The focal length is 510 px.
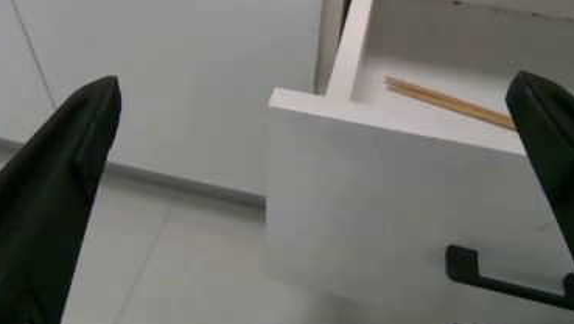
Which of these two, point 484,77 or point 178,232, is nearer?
point 484,77

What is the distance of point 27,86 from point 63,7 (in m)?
0.176

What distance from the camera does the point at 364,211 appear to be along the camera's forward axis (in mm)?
368

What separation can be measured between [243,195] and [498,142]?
58.5cm

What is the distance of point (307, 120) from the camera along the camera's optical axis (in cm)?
31.7

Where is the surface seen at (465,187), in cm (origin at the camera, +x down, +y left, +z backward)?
(1.6, -11.3, -32.8)

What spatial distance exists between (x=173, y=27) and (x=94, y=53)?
132 millimetres

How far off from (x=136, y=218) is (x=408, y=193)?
61.3 centimetres

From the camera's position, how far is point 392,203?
0.355 meters

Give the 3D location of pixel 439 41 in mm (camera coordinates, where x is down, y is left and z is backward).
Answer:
(-152, -191, -637)

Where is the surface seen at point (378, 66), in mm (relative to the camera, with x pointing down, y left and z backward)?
(-113, -107, -600)

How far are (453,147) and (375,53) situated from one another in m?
0.332

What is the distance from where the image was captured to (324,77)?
0.593 meters

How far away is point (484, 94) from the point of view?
22.80 inches

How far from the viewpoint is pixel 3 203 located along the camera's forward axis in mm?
88

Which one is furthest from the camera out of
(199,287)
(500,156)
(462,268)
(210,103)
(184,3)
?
(199,287)

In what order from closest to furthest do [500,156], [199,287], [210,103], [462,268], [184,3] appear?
[500,156] → [462,268] → [184,3] → [210,103] → [199,287]

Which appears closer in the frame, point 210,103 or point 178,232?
point 210,103

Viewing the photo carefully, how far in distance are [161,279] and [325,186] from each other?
1.696 feet

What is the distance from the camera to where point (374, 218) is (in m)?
0.372

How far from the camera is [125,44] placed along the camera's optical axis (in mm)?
621

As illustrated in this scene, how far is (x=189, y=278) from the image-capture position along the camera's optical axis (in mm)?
795

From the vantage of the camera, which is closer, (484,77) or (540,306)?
(540,306)
